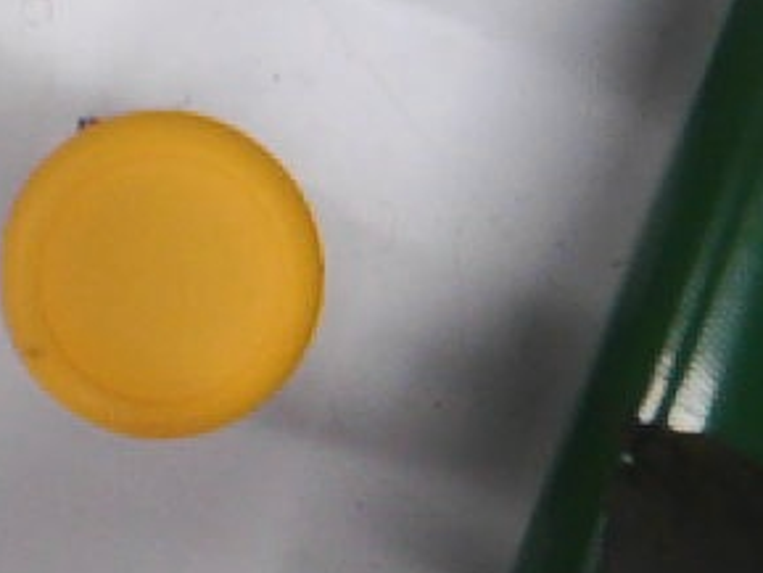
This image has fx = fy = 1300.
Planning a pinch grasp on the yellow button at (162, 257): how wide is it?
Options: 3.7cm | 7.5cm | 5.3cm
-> 3.7cm
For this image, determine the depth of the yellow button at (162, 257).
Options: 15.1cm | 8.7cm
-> 15.1cm
